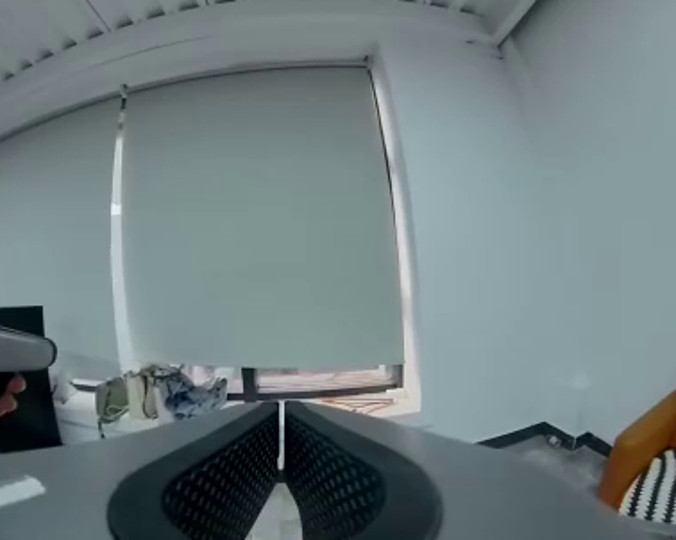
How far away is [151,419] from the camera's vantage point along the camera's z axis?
1119mm

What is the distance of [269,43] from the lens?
4.652 feet

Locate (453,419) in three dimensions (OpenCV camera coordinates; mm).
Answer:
(673, 823, 1396)

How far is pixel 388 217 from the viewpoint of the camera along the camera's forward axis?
1.58 meters

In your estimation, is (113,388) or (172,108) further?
(172,108)

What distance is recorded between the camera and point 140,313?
1340mm

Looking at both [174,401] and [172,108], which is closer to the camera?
[174,401]

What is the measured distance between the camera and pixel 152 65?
1.29 metres

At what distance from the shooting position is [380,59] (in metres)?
1.50

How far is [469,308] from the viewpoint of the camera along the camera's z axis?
1433 mm

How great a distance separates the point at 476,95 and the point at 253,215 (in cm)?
163.4

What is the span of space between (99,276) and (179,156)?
3.137 ft

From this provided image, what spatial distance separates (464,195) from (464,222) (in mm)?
153

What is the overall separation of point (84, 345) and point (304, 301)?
1534 millimetres

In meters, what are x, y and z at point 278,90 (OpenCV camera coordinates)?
(-0.347, -1.180, 1.541)

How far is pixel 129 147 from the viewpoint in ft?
4.51

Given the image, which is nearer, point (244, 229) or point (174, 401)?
point (174, 401)

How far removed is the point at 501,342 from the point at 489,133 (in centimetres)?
124.2

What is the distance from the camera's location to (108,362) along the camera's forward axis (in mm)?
1301

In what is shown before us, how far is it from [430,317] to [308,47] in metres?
1.84

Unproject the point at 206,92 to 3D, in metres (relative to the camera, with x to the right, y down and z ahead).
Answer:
(-0.831, -1.217, 1.472)
